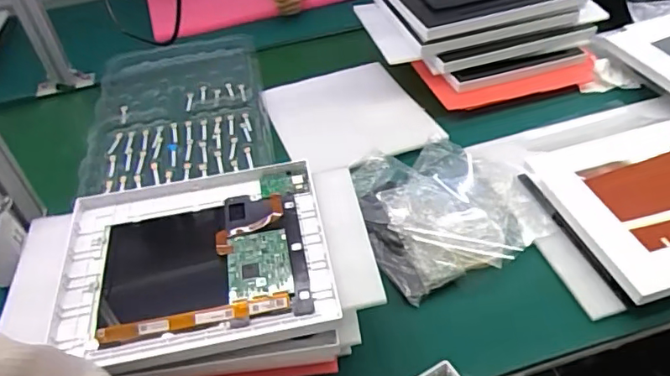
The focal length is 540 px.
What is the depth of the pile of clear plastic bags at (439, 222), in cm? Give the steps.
Edges: (369, 241), (517, 173)
Real span ≈ 23.3 cm
Span in pixels = √((517 - 369)² + (241 - 173)²) = 163 px
Distance = focal length × real span / span in pixels = 540 × 23.3 / 163 = 77.2 cm
